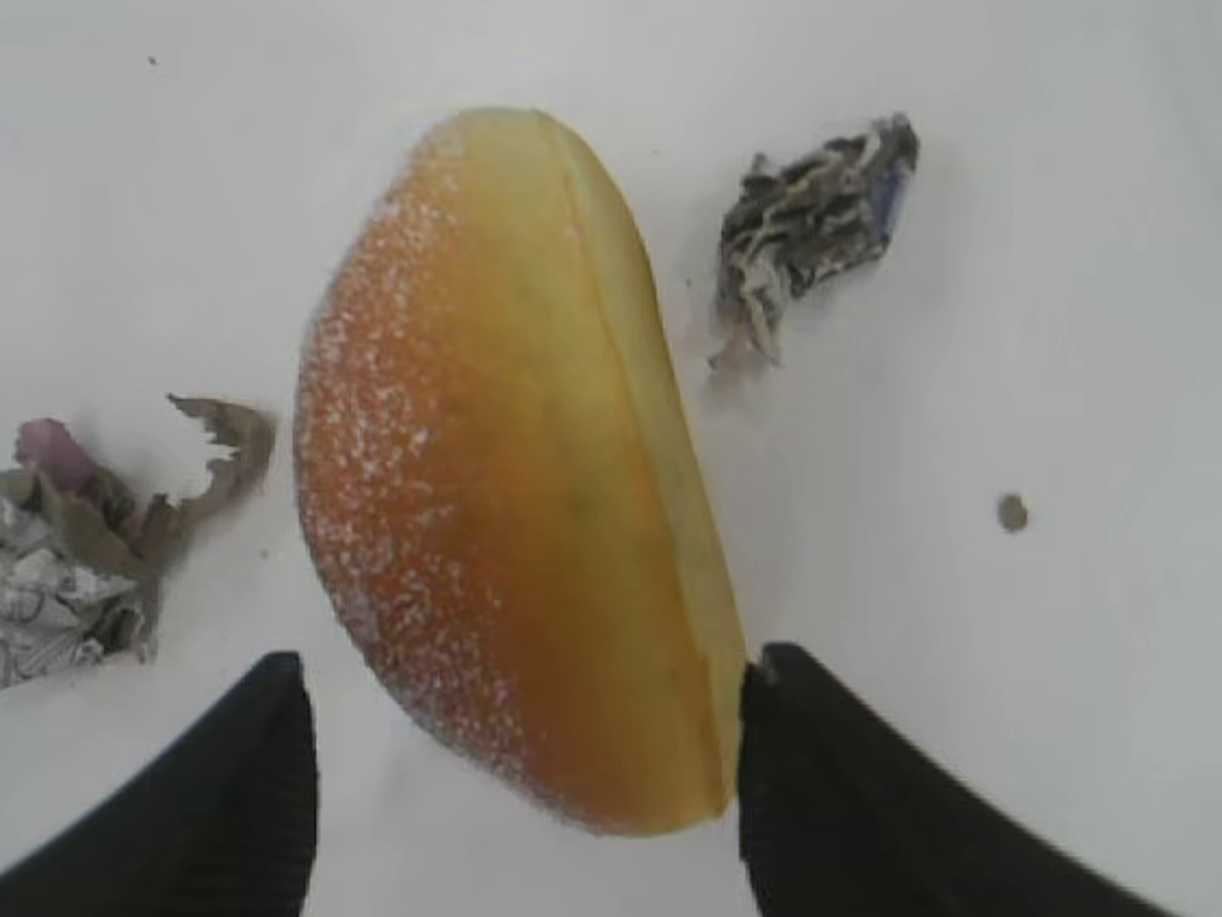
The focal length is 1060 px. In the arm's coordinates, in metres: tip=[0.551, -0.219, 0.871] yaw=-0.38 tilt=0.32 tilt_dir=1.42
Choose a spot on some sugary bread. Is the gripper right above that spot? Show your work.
Sugary bread: pixel (508, 456)
Going straight down, the gripper lands at: (533, 619)
Gap right in the image ≈ -0.004 m
Gap up in the image ≈ 0.022 m
Image right, in the arm's axes = (cos(yaw), sin(yaw)) = (cos(-0.38), sin(-0.38)) = (0.929, -0.371)
Image up, in the arm's axes = (-sin(yaw), cos(yaw)) = (0.371, 0.929)
Move = gap right * image right + gap up * image up = -0.004 * (0.929, -0.371) + 0.022 * (0.371, 0.929) = (0.004, 0.022) m
Goal = tip + move = (0.551, -0.219) + (0.004, 0.022) = (0.555, -0.197) m
Length of the move = sqrt(0.004^2 + 0.022^2) = 0.022 m
Lined up (within 0.02 m)? 0.022 >= 0.02, so no
